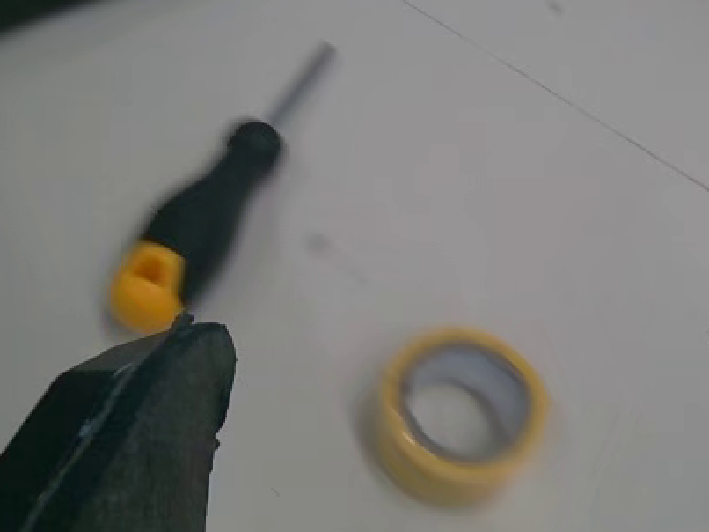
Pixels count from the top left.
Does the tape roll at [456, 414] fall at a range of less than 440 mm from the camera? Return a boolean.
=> True
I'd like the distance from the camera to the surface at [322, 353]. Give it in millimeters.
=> Approximately 194 mm.
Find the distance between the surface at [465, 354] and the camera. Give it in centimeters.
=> Approximately 18.7 cm.
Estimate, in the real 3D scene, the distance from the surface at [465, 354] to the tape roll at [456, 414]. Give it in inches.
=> Approximately 0.6 in.
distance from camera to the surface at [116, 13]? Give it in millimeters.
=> Approximately 276 mm.
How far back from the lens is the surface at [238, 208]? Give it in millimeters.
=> Approximately 218 mm.
